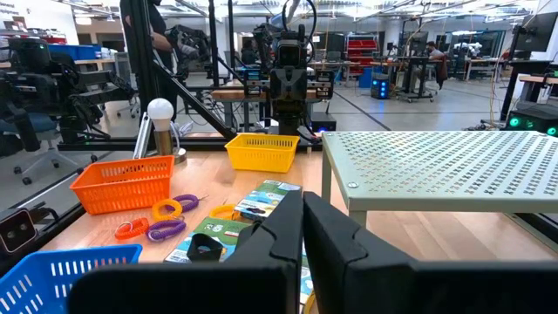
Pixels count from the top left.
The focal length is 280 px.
<question>From where this photo was taken, how far away is the spot at pixel (272, 140) (metres)? Reply in plain English.</question>
<answer>About 0.699 m from the camera.</answer>
<question>How much distance lies between the spot at pixel (63, 278) and the spot at pixel (21, 192), point to point (metres)? Reply in plain English.</question>
<answer>Looks like 2.844 m.</answer>
<question>What's the 3D distance the spot at pixel (315, 231) to the spot at pixel (96, 39) (metres)? Reply in plain English.</question>
<answer>Roughly 4.478 m.</answer>
<question>Does the spot at pixel (102, 181) or the spot at pixel (315, 231) sit farther from the camera? Reply in plain English.</question>
<answer>the spot at pixel (102, 181)</answer>
<question>Please compute the straight-line distance between the spot at pixel (132, 175) and the spot at pixel (272, 140). Use metres. Reply in plain English.</question>
<answer>It comes to 0.319 m.</answer>
<question>what is distance of the spot at pixel (63, 278) to the camera
Use metres. Reply in plain English.</question>
<answer>About 0.281 m.</answer>
<question>How much distance separates the camera from the spot at pixel (96, 39) (metres)? Reply in plain English.</question>
<answer>Estimated at 3.596 m.</answer>
